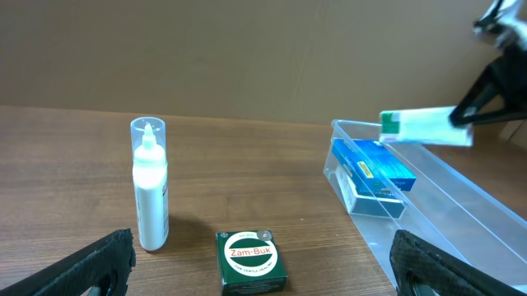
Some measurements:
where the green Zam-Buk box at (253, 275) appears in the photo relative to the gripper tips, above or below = below
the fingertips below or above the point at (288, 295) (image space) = above
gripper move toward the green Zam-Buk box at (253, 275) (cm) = left by 1.0, down by 15.0 and forward by 10.6
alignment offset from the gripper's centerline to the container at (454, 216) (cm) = right by 25.7 and down by 16.7
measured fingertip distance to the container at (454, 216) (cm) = 37.2
